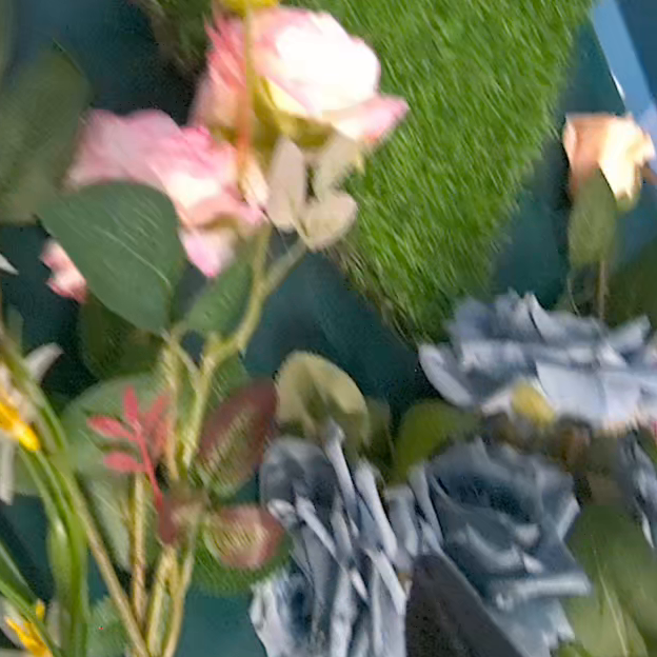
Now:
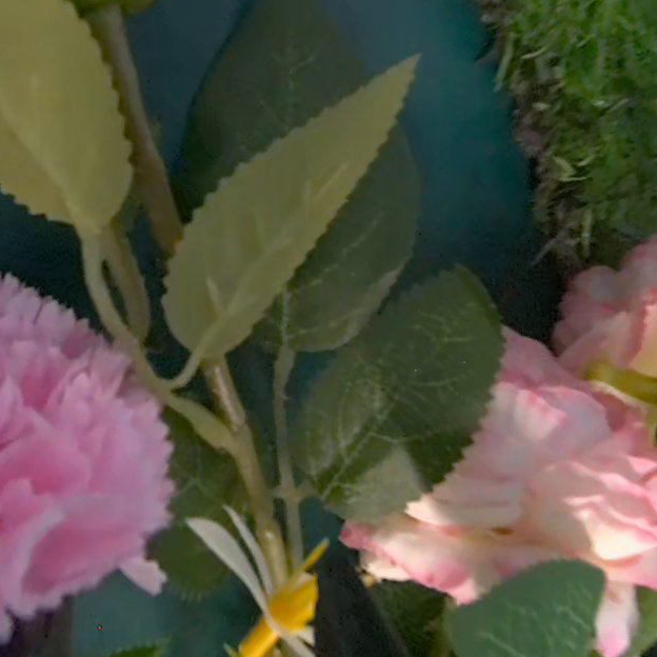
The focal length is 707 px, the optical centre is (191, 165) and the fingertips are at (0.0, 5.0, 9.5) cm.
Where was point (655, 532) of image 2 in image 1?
[213, 180]
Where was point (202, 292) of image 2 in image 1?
out of view
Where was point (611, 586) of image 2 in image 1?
[185, 214]
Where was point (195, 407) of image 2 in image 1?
out of view
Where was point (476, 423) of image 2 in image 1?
[78, 133]
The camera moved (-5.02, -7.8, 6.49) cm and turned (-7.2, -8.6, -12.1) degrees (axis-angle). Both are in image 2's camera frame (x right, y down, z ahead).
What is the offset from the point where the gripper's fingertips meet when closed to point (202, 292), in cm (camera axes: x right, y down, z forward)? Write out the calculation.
In image 1: out of view, so can't triangulate
Estimated depth ≈ 9.9 cm
Right of the camera ≈ 0.2 cm
Down from the camera ≈ 1.6 cm
From the fingertips = (right, down, depth) - fingertips = (0.2, 1.6, 9.9) - (0.0, 5.0, 9.5) = (0.2, -3.4, 0.4) cm
If I closed now, would that point be between the fingertips? no
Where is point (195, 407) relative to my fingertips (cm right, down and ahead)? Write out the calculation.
In image 1: out of view, so can't triangulate
Estimated depth ≈ 11.1 cm
Right of the camera ≈ 0.1 cm
Down from the camera ≈ 3.5 cm
From the fingertips = (right, down, depth) - fingertips = (0.1, 3.5, 11.1) - (0.0, 5.0, 9.5) = (0.1, -1.5, 1.6) cm
If I closed now, would that point be between the fingertips? no
